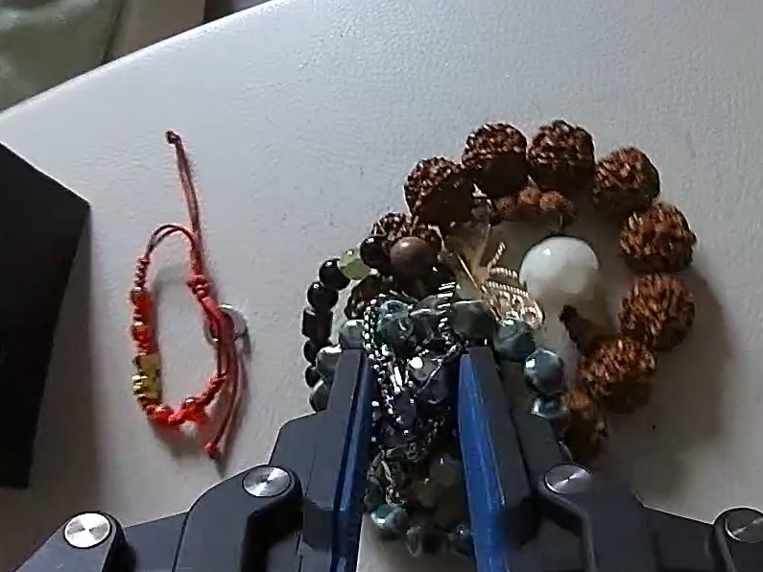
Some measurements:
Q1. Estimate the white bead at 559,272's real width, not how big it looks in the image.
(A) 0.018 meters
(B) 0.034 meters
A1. A

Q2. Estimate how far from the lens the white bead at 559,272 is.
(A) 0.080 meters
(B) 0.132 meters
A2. B

